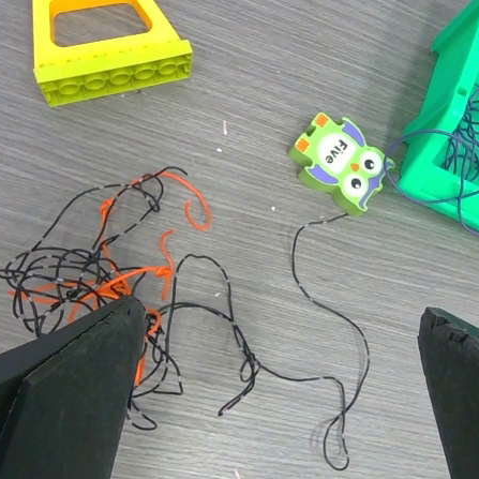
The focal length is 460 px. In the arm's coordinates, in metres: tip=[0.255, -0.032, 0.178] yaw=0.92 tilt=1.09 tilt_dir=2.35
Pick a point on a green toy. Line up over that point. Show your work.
Green toy: at (342, 171)
Spot straight below the gripper: (216, 333)
Error right in the image ≈ 0.083 m
Error up in the image ≈ 0.114 m
Image right, in the arm's axes = (cos(yaw), sin(yaw)) = (cos(0.92), sin(0.92)) = (0.606, 0.796)
Image up, in the arm's axes = (-sin(yaw), cos(yaw)) = (-0.796, 0.606)
Move = error right × image right + error up × image up = 0.083 × (0.606, 0.796) + 0.114 × (-0.796, 0.606) = (-0.040, 0.135) m
New position = tip + move = (0.255, -0.032) + (-0.040, 0.135) = (0.215, 0.103) m
Distance to move = √((-0.040)² + 0.135²) = 0.141 m
Lined up before moving (within 0.02 m)? 0.141 ≥ 0.02, so no
